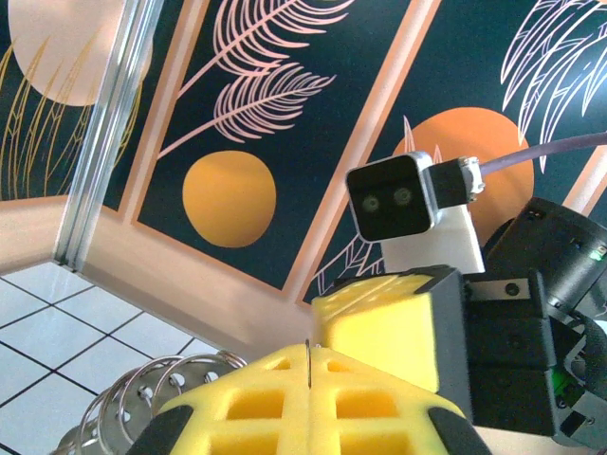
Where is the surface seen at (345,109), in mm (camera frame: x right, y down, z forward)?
(72, -198, 616)

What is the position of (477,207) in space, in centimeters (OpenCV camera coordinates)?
(28.6, -3.7, 60.8)

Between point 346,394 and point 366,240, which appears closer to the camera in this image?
point 346,394

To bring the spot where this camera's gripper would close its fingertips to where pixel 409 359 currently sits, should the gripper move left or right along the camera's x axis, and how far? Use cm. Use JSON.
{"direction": "right", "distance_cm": 3.4}

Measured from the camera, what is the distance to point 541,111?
0.567 metres

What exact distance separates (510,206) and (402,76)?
10.65 inches

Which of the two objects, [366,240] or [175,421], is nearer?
[175,421]

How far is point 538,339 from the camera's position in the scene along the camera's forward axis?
0.152 m

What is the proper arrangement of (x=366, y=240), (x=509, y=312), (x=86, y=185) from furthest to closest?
(x=86, y=185)
(x=366, y=240)
(x=509, y=312)

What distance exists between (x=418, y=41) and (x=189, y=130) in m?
0.409

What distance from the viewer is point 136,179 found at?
702 mm

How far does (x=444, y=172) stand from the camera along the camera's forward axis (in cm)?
18.7

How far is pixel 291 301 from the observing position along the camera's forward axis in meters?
0.691

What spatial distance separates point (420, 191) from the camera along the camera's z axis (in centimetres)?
18.6

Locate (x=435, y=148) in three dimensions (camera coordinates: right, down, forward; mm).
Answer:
(216, -131, 603)

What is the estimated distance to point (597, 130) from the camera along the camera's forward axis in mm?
559

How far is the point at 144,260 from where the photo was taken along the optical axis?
727 mm

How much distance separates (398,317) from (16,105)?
0.611 meters

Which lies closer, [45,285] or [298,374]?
[298,374]

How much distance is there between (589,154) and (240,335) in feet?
2.161

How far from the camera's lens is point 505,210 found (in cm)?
60.2

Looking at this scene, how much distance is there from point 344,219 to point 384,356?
534 millimetres

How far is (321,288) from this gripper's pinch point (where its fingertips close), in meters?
0.591

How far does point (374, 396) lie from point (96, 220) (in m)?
0.778

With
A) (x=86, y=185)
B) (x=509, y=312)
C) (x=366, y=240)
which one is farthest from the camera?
(x=86, y=185)

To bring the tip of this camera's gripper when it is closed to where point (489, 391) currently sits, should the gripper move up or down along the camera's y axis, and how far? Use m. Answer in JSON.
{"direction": "down", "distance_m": 0.034}

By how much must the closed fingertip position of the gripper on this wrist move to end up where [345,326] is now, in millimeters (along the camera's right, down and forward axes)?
(13, -3, 27)
